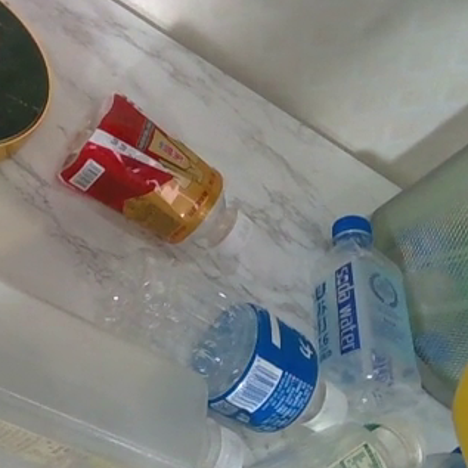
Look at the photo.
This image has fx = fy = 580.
Measure the width of the blue-capped bottle at pixel (x=362, y=322) from the image.
(A) 0.015 m (B) 0.066 m (C) 0.007 m (D) 0.031 m
Answer: (B) 0.066 m
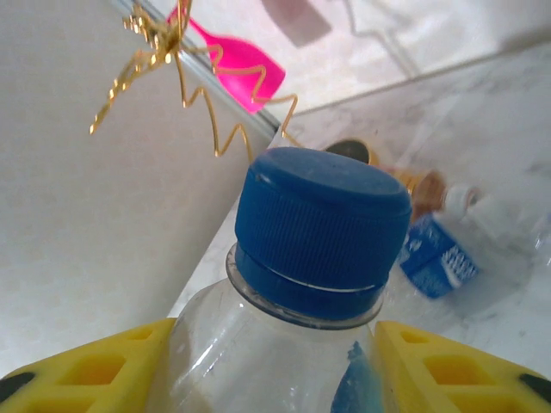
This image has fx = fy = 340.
Measure the width of the blue cap from the image.
(A) 0.036 m (B) 0.017 m
Answer: (A) 0.036 m
